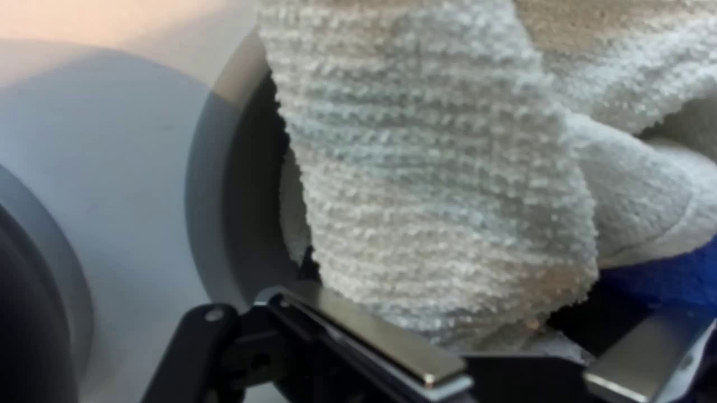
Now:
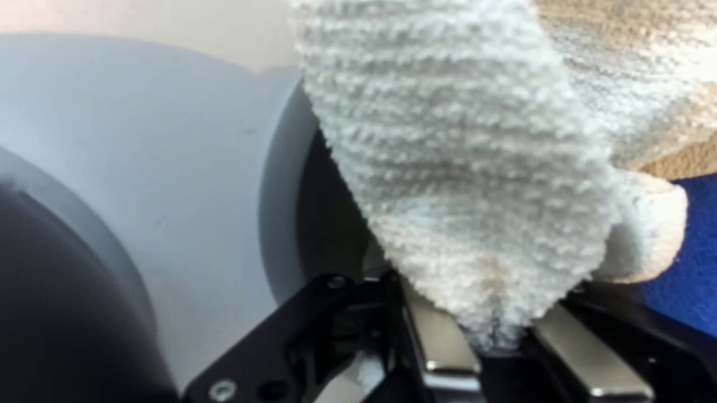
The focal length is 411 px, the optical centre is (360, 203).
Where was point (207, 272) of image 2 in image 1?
[141, 259]
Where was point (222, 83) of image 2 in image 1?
[140, 75]
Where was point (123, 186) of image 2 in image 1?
[57, 170]
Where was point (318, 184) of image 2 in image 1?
[242, 179]
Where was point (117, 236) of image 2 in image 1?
[56, 217]
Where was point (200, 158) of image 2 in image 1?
[126, 147]
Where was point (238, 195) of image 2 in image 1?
[164, 185]
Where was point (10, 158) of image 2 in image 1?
out of view
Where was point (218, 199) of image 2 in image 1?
[146, 188]
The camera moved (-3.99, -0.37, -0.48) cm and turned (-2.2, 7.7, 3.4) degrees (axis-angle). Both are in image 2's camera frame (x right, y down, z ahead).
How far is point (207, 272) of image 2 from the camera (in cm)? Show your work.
Match in image 1: (141, 259)
Lens distortion: small
Corrected for the turn = (141, 259) rotated by (2.2, -7.7, -3.4) degrees = (69, 263)
Disparity in x = 69 - 207 = -138 px
Pixels from centre = 69 - 360 = -291 px
Depth = (focal length * move right - pixels from centre * move ahead) / disparity = (411 * (-3.99) - (-291) * (-0.48)) / (-138) = (-1639.89 - 139.68) / (-138) = -1779.57 / (-138) = 12.9 cm
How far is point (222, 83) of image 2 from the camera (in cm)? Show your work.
Match in image 1: (140, 75)
Lens distortion: small
Corrected for the turn = (140, 75) rotated by (2.2, -7.7, -3.4) degrees = (51, 62)
Disparity in x = 51 - 222 = -171 px
Pixels from centre = 51 - 360 = -309 px
Depth = (focal length * move right - pixels from centre * move ahead) / disparity = (411 * (-3.99) - (-309) * (-0.48)) / (-171) = (-1639.89 - 148.32) / (-171) = -1788.21 / (-171) = 10.5 cm
